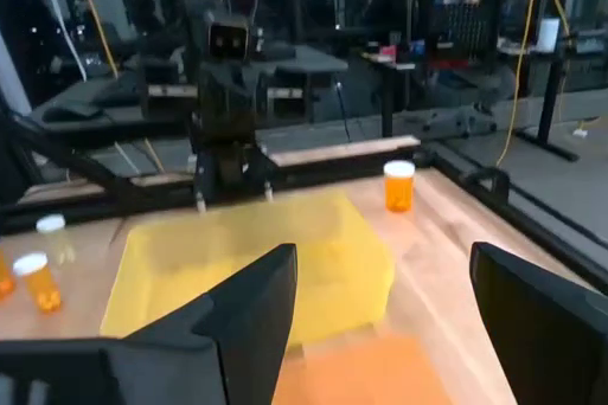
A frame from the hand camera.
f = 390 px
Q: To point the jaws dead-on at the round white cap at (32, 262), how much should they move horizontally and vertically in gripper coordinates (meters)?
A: left 0.337 m, down 0.148 m
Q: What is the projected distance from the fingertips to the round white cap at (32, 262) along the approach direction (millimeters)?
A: 239 mm
